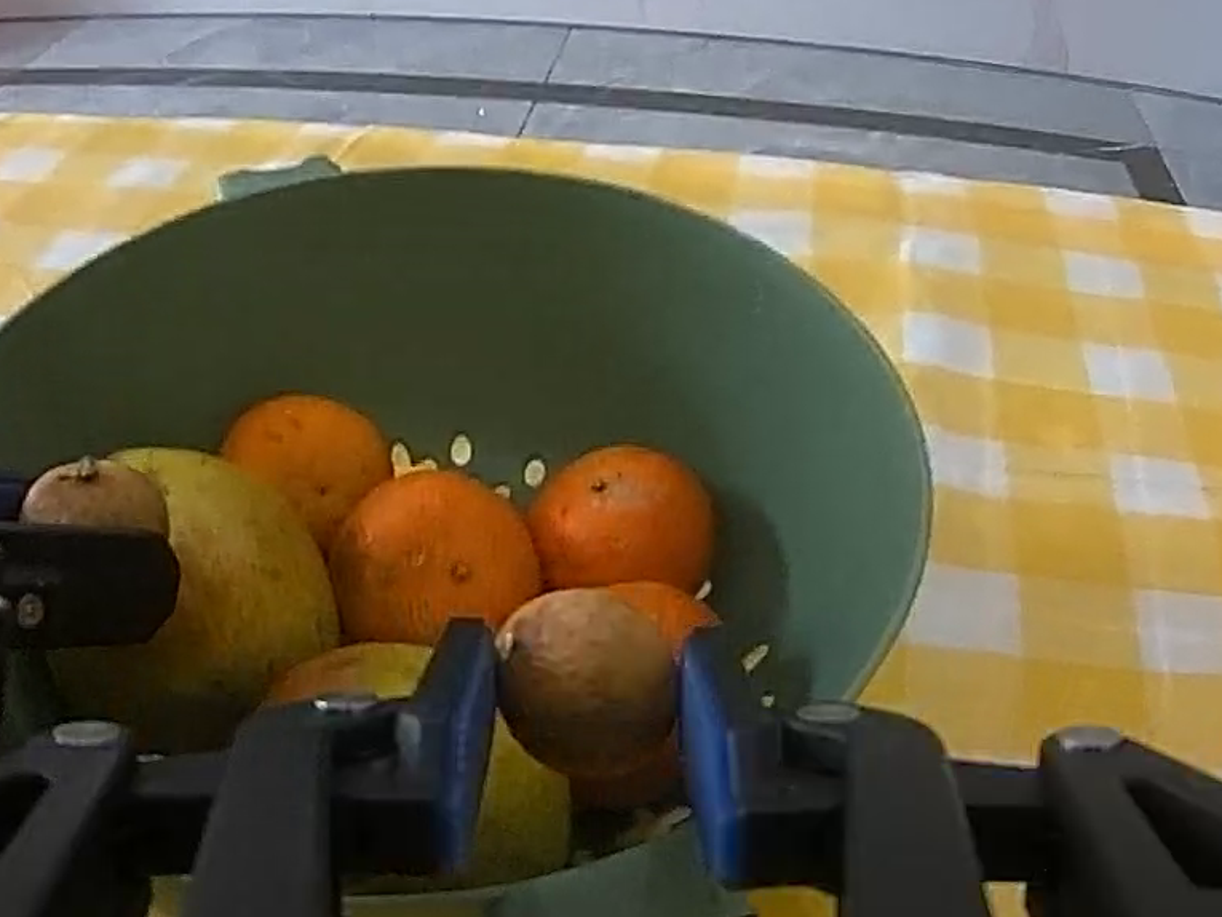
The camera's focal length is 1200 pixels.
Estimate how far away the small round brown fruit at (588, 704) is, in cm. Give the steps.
Actual size ≈ 2.2 cm
Edge pixels: (580, 590), (594, 774)
Apparent size = sqrt((594 - 580)^2 + (774 - 590)^2) = 185 px
Depth = focal length * actual size / apparent size = 1200 * 2.2 / 185 = 14.3 cm
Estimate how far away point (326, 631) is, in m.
0.234
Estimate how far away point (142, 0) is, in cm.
168.9
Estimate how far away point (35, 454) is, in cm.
24.2
